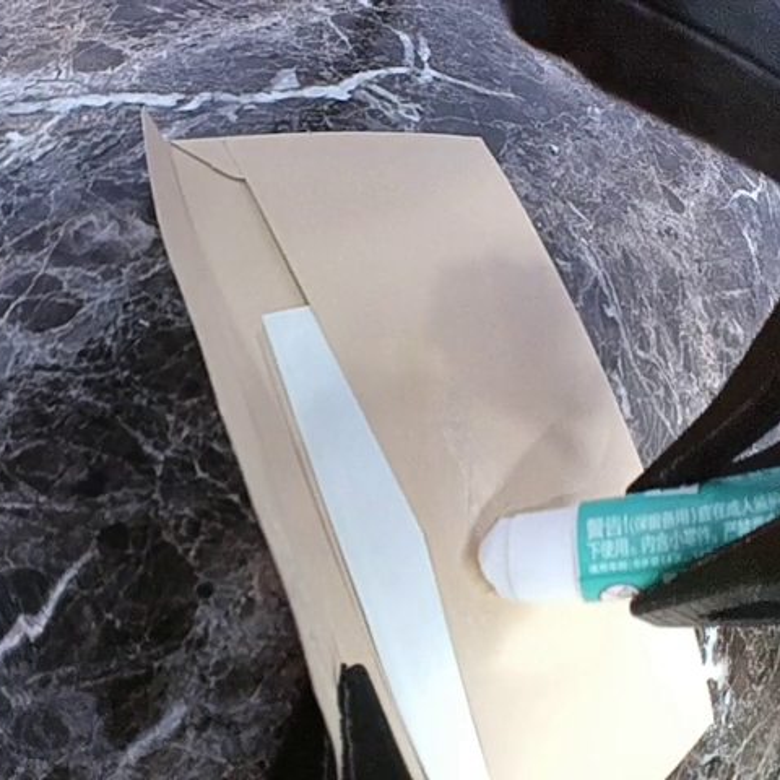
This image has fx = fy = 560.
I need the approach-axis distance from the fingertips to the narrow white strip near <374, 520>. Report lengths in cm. 3.5 centimetres.
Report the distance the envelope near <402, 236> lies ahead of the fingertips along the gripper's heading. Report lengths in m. 0.089 metres.
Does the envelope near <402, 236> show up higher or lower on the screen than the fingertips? Higher.
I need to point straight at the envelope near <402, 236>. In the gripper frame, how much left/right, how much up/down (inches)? Right 0.7 inches, then up 2.6 inches.
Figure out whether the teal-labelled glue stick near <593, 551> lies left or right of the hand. Right.
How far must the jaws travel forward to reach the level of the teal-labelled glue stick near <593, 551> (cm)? 1.8 centimetres.
